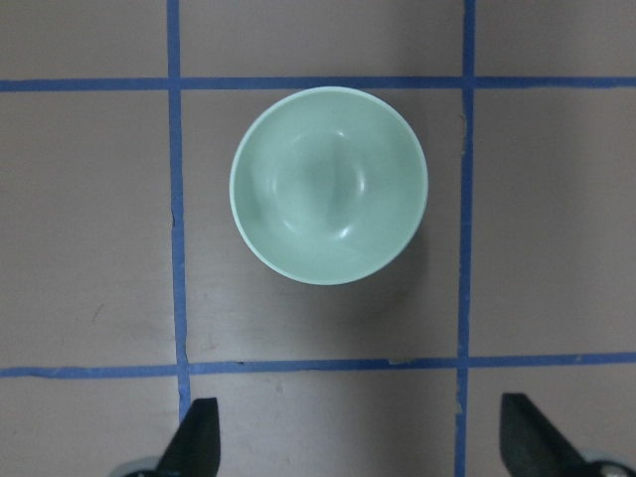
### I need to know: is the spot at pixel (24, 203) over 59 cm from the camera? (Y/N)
N

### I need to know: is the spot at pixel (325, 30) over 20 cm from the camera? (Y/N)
Y

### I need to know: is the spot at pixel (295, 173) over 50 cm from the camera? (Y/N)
N

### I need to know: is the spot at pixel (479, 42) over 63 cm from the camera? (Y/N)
N

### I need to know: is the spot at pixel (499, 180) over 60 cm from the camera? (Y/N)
N

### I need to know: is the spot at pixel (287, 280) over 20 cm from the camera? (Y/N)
Y

